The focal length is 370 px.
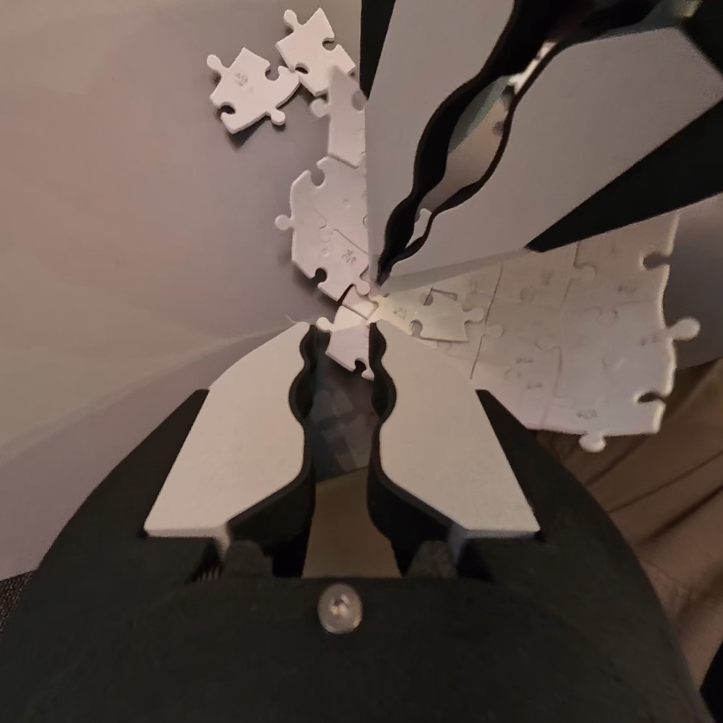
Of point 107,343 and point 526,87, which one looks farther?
point 107,343

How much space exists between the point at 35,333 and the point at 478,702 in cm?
15.8

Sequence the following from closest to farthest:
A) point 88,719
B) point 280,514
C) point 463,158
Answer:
1. point 88,719
2. point 280,514
3. point 463,158

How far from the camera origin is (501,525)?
65 mm

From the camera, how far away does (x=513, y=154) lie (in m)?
0.081

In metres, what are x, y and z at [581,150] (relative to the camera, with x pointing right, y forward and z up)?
(0.043, 0.073, 0.041)

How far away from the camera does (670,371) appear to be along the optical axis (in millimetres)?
118

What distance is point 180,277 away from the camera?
0.134m

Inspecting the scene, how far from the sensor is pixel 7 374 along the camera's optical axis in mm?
119

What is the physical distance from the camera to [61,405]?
12.3cm

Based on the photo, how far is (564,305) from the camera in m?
0.135

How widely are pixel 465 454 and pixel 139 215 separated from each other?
13.9 cm

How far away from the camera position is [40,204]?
123mm

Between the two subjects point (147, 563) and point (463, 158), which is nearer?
point (147, 563)

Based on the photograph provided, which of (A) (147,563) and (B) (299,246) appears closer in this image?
(A) (147,563)

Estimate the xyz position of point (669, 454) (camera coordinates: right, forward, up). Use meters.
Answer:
(0.205, 0.259, -0.062)

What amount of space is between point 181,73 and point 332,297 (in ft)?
0.345

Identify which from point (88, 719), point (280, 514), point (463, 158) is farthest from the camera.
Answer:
point (463, 158)

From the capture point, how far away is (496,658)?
0.152 ft

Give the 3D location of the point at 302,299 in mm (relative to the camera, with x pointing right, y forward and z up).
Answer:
(-25, 145, 25)

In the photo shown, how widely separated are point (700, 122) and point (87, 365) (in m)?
0.171

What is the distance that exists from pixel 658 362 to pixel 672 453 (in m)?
0.190

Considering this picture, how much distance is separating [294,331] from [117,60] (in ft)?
0.418
